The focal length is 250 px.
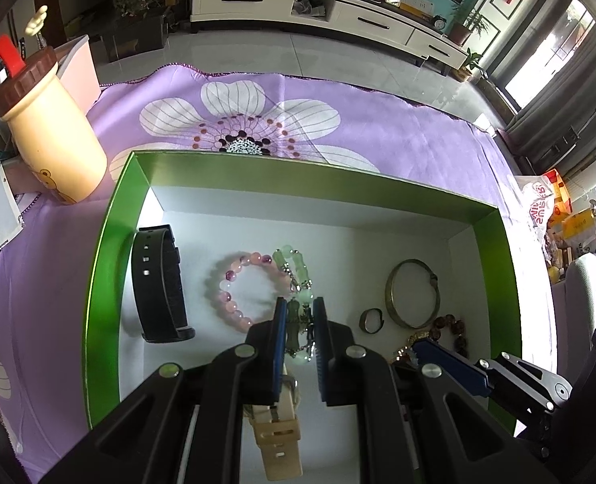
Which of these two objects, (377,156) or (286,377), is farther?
(377,156)

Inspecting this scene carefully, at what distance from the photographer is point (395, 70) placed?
125.5 centimetres

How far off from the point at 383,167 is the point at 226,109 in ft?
0.590

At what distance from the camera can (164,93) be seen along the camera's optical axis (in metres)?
0.221

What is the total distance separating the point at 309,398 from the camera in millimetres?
147

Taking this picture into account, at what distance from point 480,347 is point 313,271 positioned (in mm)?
168

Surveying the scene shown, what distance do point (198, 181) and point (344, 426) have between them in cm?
19.8

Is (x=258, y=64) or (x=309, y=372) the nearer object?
(x=309, y=372)

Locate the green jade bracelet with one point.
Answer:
[297, 284]

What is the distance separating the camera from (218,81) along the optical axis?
0.244 m

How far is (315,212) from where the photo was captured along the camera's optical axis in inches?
7.01

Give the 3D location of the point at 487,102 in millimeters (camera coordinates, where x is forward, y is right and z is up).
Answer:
(1680, 1984, 1463)

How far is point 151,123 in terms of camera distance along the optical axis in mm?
204

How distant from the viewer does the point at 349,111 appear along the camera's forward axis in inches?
10.46

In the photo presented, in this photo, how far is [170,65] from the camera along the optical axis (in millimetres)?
214

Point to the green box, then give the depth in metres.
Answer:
[110,244], 0.099 metres

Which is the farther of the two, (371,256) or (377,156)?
(377,156)

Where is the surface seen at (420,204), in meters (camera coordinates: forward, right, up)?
(0.163, 0.089, 0.027)

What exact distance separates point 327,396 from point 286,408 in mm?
38
